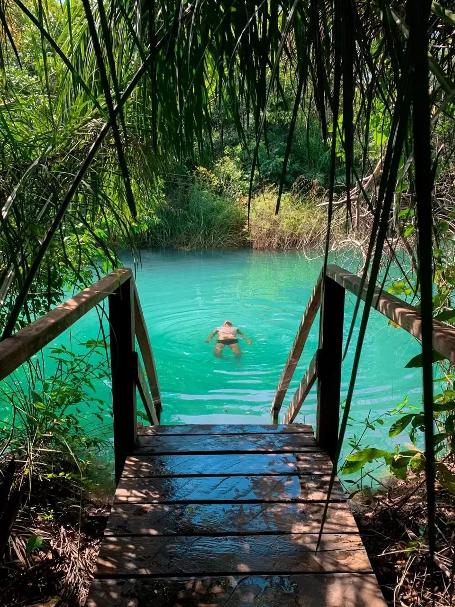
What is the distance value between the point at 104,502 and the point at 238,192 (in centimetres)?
1067

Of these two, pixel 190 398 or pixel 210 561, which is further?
pixel 190 398

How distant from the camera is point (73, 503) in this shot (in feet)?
6.73

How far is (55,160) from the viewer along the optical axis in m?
1.71

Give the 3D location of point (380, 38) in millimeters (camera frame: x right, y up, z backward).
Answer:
(447, 773, -1396)

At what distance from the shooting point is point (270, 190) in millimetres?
12594

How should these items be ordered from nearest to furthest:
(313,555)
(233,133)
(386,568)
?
(313,555)
(386,568)
(233,133)

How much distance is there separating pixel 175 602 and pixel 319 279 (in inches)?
53.2

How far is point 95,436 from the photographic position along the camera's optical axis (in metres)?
3.04

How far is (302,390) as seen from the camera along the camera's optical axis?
7.76 ft

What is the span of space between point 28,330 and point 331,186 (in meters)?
0.74

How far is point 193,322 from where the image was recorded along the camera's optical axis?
6738mm

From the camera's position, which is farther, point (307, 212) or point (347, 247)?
point (307, 212)

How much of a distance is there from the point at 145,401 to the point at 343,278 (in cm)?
120

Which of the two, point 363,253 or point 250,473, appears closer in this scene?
point 250,473

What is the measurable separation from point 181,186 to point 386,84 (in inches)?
468

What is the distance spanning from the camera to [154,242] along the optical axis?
1212 cm

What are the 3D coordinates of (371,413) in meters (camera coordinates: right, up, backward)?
(1.19, -0.91, -3.97)

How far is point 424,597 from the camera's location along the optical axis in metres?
1.46

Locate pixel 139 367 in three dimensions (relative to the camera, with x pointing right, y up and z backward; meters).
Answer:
(-0.38, -0.27, -2.06)

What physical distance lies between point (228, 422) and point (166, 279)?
17.7ft

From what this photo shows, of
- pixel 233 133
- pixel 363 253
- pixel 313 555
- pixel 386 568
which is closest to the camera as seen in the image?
pixel 313 555

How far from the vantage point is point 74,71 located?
0.51 meters
